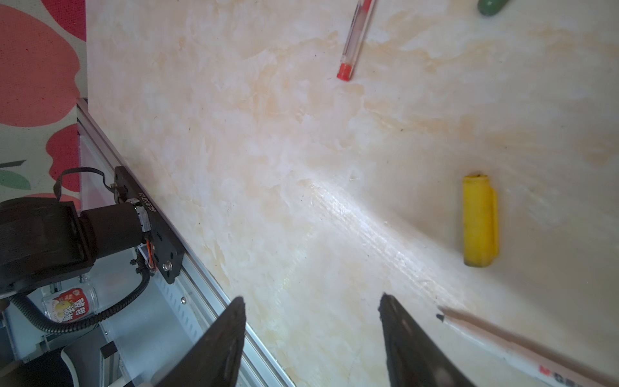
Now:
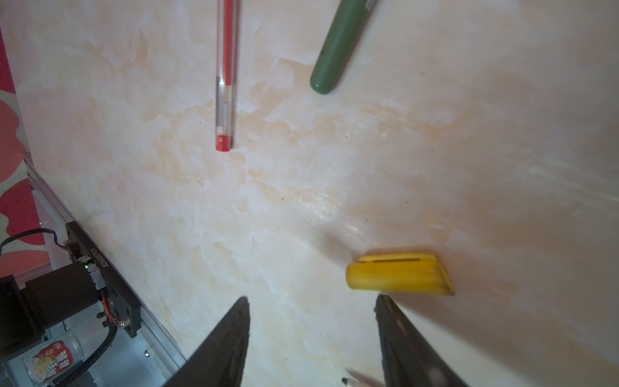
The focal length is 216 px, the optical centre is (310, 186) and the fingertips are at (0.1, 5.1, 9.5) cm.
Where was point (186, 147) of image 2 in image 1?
[290, 82]
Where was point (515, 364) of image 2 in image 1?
out of view
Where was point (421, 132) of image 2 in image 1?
[599, 52]
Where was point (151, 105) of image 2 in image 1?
[256, 41]
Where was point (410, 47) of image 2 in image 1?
out of view
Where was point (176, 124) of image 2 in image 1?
[283, 59]
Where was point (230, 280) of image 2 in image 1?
[310, 219]
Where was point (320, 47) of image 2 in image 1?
out of view
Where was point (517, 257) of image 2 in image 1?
out of view
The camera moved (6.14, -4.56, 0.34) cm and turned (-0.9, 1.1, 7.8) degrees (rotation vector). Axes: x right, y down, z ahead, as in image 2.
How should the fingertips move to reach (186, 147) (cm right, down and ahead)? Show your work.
Match in image 1: (290, 82)
Lens distortion: small
Corrected for the turn = (290, 82) rotated by (0.9, -1.1, -7.8) degrees = (271, 82)
Shift in x = 271 - 186 = 85 px
Pixels from centre = 271 - 310 = -39 px
Depth = (focal length * move right - pixels from centre * move ahead) / shift = (216 * 6.14 - (-39) * 0.34) / 85 = (1326.24 - (-13.26)) / 85 = 1339.5 / 85 = 15.8 cm
Right of the camera ~ -9.1 cm
Down from the camera ~ -2.7 cm
From the fingertips = (right, down, depth) - fingertips = (-9.1, -2.7, 15.8) - (0.1, 5.1, 9.5) = (-9.2, -7.8, 6.3) cm
Is that point where the fingertips would close? no
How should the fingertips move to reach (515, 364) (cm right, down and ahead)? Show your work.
Match in image 1: out of view, so can't triangulate
Depth ~ 8.4 cm
Right of the camera ~ 7.9 cm
Down from the camera ~ 6.4 cm
From the fingertips = (right, down, depth) - fingertips = (7.9, 6.4, 8.4) - (0.1, 5.1, 9.5) = (7.8, 1.3, -1.1) cm
Is that point where the fingertips would close? no
